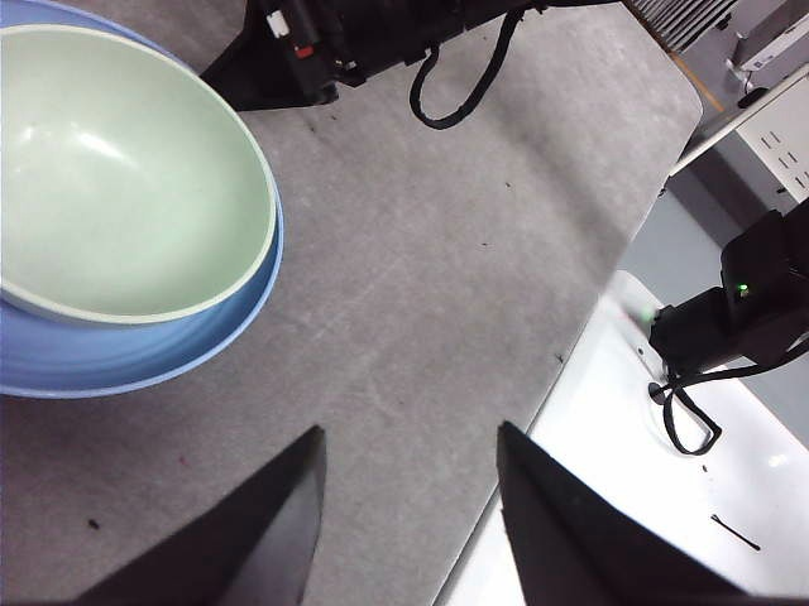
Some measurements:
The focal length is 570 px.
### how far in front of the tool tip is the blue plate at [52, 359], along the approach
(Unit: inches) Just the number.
4

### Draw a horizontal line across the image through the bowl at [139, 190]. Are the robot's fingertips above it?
no

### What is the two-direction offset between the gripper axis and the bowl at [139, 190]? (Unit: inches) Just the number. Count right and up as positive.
(-5, 1)

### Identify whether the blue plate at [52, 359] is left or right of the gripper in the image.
left

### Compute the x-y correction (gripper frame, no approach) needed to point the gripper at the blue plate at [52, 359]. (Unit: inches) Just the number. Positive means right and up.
(-6, -1)

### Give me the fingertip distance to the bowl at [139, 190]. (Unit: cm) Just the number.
23

